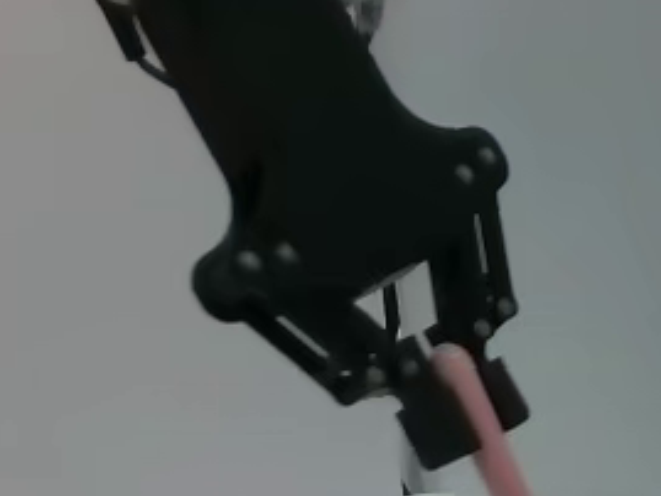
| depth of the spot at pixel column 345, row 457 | 0.990 meters |
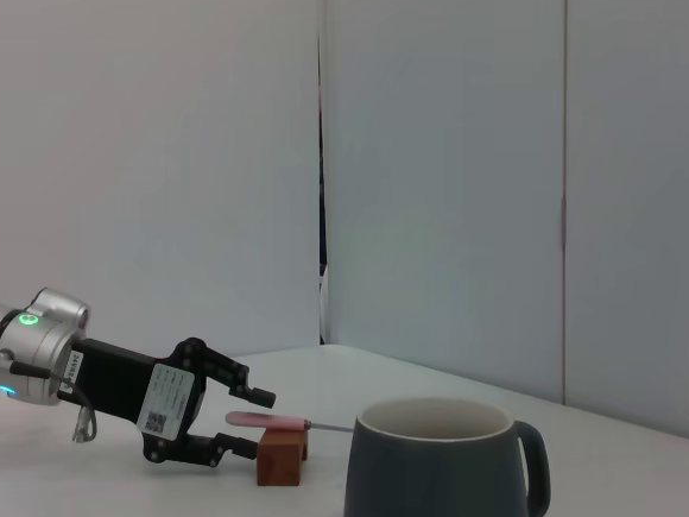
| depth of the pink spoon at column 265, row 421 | 0.525 meters |
